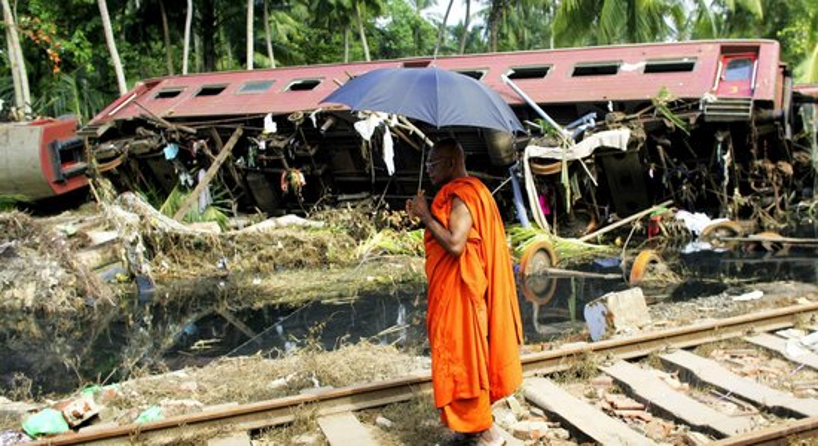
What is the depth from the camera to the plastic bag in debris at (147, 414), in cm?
487.3
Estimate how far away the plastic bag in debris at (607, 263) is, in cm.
1075.8
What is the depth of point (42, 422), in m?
4.664
